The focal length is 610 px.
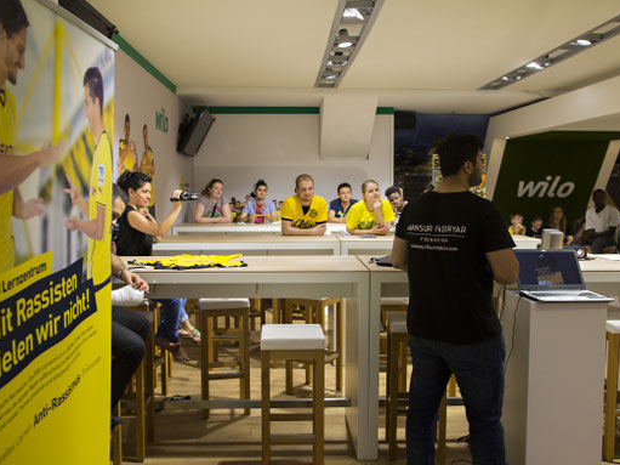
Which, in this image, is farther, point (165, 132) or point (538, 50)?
point (165, 132)

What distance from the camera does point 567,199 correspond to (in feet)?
36.9

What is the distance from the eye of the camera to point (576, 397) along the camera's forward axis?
2.66 metres

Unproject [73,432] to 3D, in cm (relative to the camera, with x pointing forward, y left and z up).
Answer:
(173, 67, -56)

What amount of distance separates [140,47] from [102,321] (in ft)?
16.2

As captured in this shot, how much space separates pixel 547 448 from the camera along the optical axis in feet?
8.76

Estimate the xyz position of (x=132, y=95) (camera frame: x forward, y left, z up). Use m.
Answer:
(6.28, 1.81, 1.40)

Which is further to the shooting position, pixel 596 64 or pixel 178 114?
pixel 178 114

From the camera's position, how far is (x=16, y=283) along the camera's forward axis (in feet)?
4.32

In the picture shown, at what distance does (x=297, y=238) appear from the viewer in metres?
5.46

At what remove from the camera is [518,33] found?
5.38 meters

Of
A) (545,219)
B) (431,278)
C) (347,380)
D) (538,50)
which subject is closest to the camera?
(431,278)

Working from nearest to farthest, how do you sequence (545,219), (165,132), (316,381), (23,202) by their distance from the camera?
1. (23,202)
2. (316,381)
3. (165,132)
4. (545,219)

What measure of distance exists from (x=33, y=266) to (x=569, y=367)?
223 cm

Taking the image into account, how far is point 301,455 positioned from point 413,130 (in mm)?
8505

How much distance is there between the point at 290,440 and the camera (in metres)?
2.76

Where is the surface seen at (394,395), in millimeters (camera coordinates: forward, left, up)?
(3046, -427, -816)

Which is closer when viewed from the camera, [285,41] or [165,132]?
[285,41]

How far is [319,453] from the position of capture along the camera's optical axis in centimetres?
275

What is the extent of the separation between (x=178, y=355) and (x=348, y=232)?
1989 millimetres

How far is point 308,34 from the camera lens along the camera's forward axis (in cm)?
558

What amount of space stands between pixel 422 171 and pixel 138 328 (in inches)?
352

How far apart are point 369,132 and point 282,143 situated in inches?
62.2
